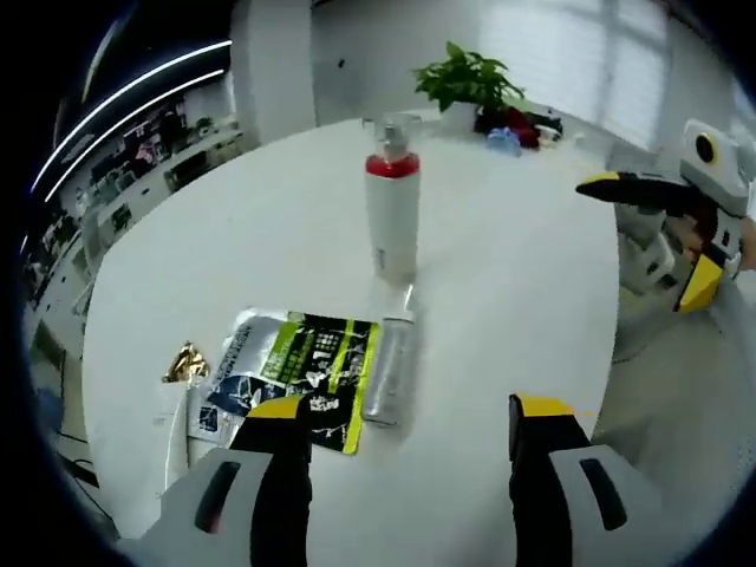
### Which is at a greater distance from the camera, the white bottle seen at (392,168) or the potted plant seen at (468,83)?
The farther one is the potted plant.

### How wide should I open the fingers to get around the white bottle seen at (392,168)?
Best guess: 4.4 cm.

